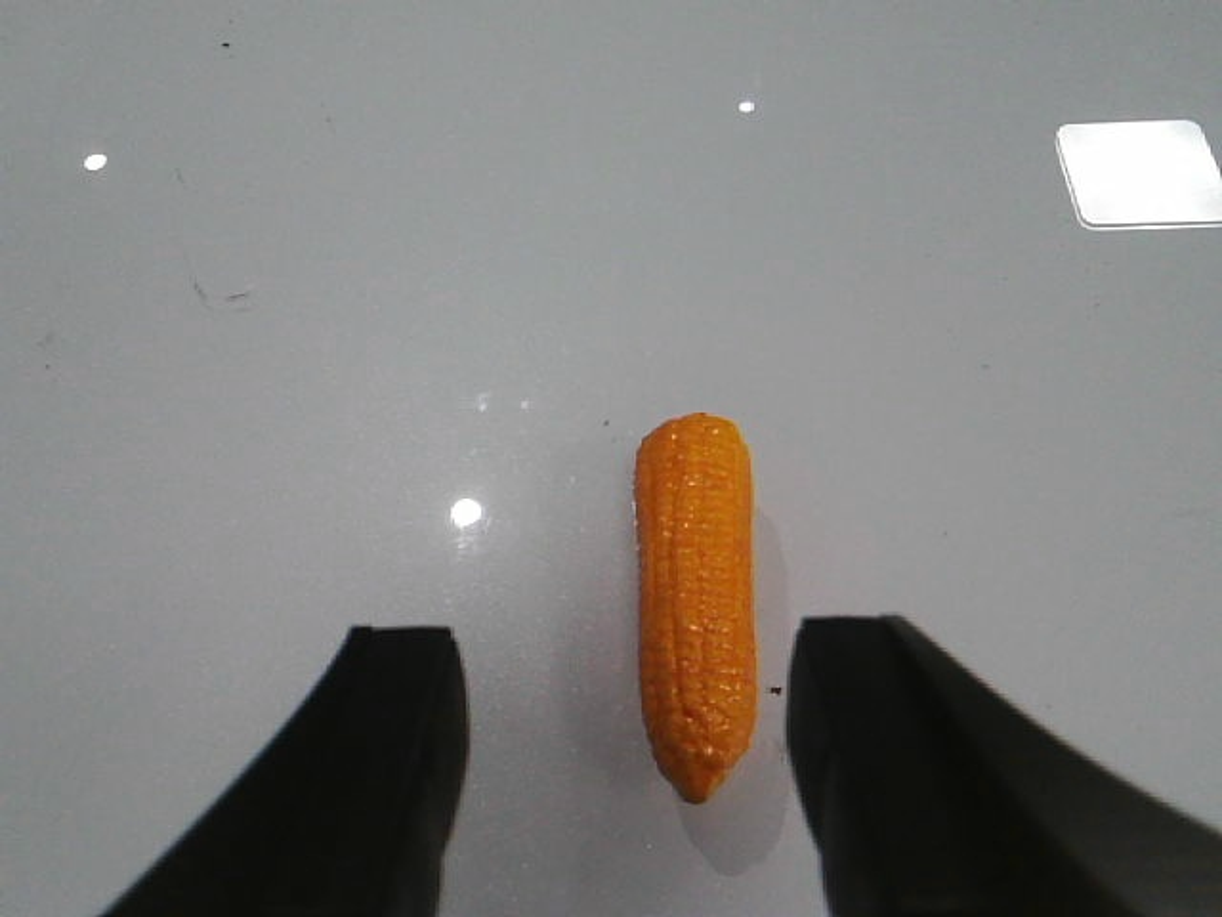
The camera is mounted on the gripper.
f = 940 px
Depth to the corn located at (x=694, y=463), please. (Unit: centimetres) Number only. 33.3
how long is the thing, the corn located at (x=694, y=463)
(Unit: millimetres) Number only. 132
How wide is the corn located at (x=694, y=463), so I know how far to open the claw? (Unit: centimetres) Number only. 3.7
